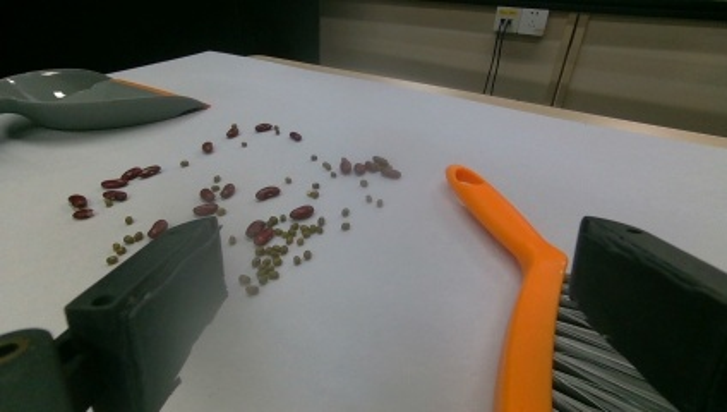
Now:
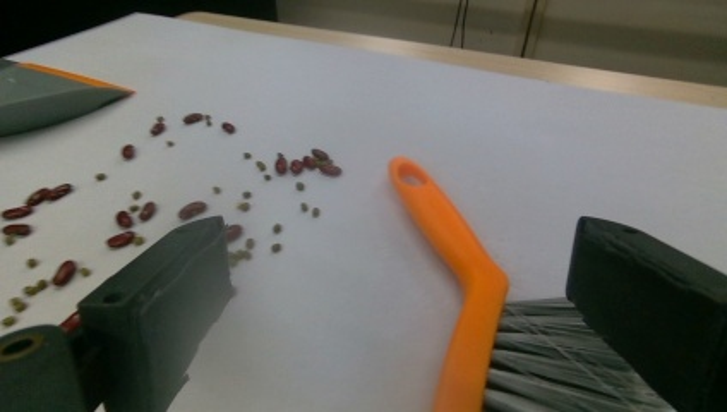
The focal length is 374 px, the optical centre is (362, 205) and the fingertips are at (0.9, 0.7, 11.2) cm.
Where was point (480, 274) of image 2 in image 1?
[539, 255]
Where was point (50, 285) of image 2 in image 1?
[145, 237]
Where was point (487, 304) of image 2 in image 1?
[548, 282]
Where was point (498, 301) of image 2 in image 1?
[557, 278]
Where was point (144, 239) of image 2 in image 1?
[226, 211]
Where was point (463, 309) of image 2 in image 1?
[523, 286]
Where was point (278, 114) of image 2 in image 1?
[339, 129]
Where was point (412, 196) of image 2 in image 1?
[469, 193]
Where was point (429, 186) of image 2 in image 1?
[485, 186]
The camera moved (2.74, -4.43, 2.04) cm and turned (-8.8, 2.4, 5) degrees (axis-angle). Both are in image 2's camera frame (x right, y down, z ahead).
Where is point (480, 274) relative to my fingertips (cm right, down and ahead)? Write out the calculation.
In image 1: (539, 255)
Lens distortion: small
Without the rotation = (539, 255) rotated by (8.8, -2.4, -5) degrees = (520, 182)
Shift in y = 182 − 274 = -92 px
Pixels from centre = 182 − 205 = -23 px
Depth = (focal length × move down − pixels from centre × move ahead) / shift = (374 × (-4.43) − (-23) × 2.04) / (-92) = (-1656.82 − (-46.92)) / (-92) = -1609.9 / (-92) = 17.5 cm
Right of the camera = (x − centre x) × depth / focal length = (480 − 362) × 17.5 / 374 = 5.5 cm
Down from the camera = (y − centre y) × depth / focal length = (274 − 205) × 17.5 / 374 = 3.2 cm
Offset = (right, down, depth) − fingertips = (5.5, 3.2, 17.5) − (0.9, 0.7, 11.2) = (4.6, 2.5, 6.3) cm
Would the fingertips close on that exact spot? no
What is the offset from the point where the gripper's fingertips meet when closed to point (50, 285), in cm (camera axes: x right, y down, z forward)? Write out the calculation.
In image 1: (145, 237)
Lens distortion: small
Without the rotation = (145, 237) rotated by (8.8, -2.4, -5) degrees = (126, 199)
Shift in y = 199 − 285 = -86 px
Pixels from centre = 199 − 205 = -6 px
Depth = (focal length × move down − pixels from centre × move ahead) / shift = (374 × (-4.43) − (-6) × 2.04) / (-86) = (-1656.82 − (-12.24)) / (-86) = -1644.58 / (-86) = 19.1 cm
Right of the camera ≈ -16.1 cm
Down from the camera ≈ 4.2 cm
Offset = (right, down, depth) − fingertips = (-16.1, 4.2, 19.1) − (0.9, 0.7, 11.2) = (-17.0, 3.5, 7.9) cm
Would the fingertips close on that exact spot? no
